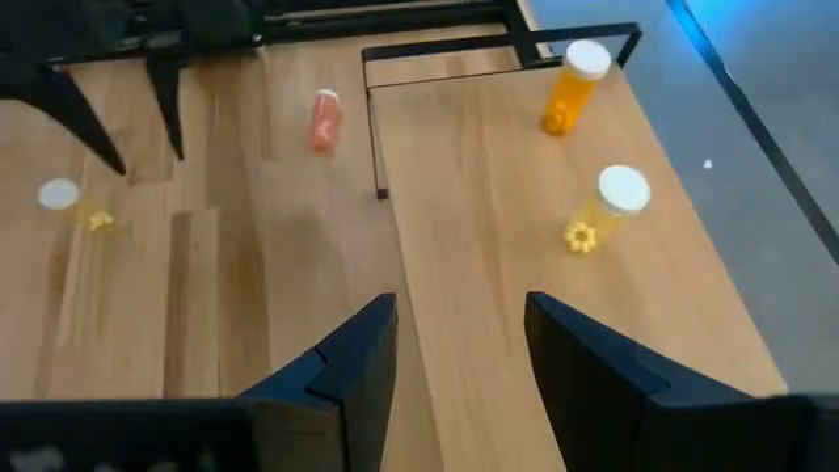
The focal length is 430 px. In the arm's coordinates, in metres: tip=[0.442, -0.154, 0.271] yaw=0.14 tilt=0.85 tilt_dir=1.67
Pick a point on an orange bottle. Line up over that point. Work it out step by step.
Orange bottle: pixel (574, 89)
Where the gripper would land: (435, 388)
Gap right in the image ≈ 0.084 m
Gap up in the image ≈ 0.171 m
Image right, in the arm's axes = (cos(yaw), sin(yaw)) = (cos(0.14), sin(0.14)) = (0.990, 0.140)
Image up, in the arm's axes = (-sin(yaw), cos(yaw)) = (-0.140, 0.990)
Move = gap right · image right + gap up · image up = 0.084 · (0.990, 0.140) + 0.171 · (-0.140, 0.990) = (0.059, 0.181) m
Goal = tip + move = (0.442, -0.154) + (0.059, 0.181) = (0.501, 0.027) m
Distance to move = √(0.059² + 0.181²) = 0.190 m
Already lined up (within 0.02 m)? 0.190 ≥ 0.02, so no
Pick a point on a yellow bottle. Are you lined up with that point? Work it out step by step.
Yellow bottle: pixel (606, 209)
Where the gripper would land: (435, 388)
Gap right in the image ≈ 0.082 m
Gap up in the image ≈ 0.077 m
Image right, in the arm's axes = (cos(yaw), sin(yaw)) = (cos(0.14), sin(0.14)) = (0.990, 0.140)
Image up, in the arm's axes = (-sin(yaw), cos(yaw)) = (-0.140, 0.990)
Move = gap right · image right + gap up · image up = 0.082 · (0.990, 0.140) + 0.077 · (-0.140, 0.990) = (0.070, 0.088) m
Goal = tip + move = (0.442, -0.154) + (0.070, 0.088) = (0.512, -0.066) m
Distance to move = √(0.070² + 0.088²) = 0.112 m
Lined up (within 0.02 m)? 0.112 ≥ 0.02, so no
